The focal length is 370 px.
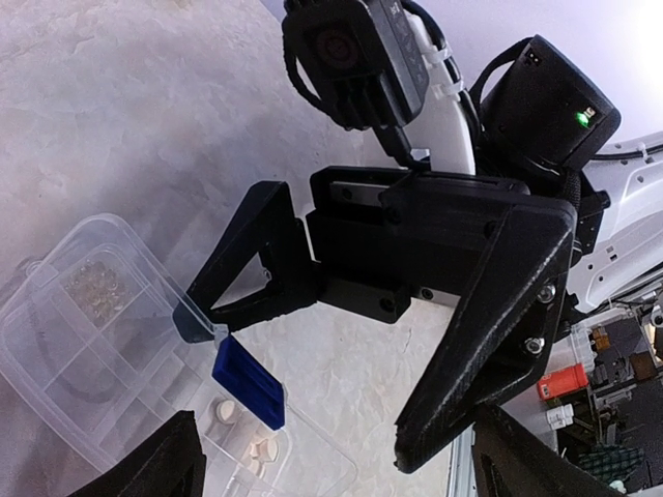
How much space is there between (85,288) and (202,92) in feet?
0.565

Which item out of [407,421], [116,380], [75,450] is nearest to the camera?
[407,421]

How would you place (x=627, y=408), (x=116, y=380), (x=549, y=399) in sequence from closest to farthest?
(x=116, y=380) → (x=549, y=399) → (x=627, y=408)

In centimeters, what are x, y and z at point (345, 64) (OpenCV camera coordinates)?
(0.4, -5.8, 10.6)

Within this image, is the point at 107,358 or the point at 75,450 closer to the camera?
the point at 75,450

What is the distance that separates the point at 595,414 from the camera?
2.320m

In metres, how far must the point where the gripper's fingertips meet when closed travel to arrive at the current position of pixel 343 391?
0.137

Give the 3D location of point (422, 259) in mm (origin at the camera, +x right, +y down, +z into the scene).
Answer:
(36, 4, 143)

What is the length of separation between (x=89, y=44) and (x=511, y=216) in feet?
0.816

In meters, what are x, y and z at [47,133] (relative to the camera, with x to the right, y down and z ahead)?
(-0.139, -0.057, 0.134)

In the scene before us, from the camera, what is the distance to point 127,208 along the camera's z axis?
0.526 feet

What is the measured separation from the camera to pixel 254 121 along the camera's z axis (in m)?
0.276

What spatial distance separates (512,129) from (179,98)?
20.8cm

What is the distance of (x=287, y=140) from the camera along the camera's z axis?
0.999ft

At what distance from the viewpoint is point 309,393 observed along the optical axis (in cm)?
20.2

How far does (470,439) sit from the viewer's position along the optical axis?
334 millimetres

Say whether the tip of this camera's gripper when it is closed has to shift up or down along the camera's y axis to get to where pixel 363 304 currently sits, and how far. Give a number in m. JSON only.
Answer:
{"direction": "up", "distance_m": 0.024}

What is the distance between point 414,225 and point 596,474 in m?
2.876

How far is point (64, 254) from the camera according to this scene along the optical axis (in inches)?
4.97

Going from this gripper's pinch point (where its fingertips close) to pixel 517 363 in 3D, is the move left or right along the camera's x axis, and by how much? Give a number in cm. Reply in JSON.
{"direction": "right", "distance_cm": 6.0}

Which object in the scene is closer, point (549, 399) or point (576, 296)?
point (576, 296)

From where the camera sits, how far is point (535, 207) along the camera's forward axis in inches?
3.82

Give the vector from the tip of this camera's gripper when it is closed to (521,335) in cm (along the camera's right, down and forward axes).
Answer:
(6.0, -2.3, 1.2)

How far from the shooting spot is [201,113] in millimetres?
231

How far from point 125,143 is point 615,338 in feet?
14.229

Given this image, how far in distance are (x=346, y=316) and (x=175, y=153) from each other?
161 mm

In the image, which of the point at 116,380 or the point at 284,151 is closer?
the point at 116,380
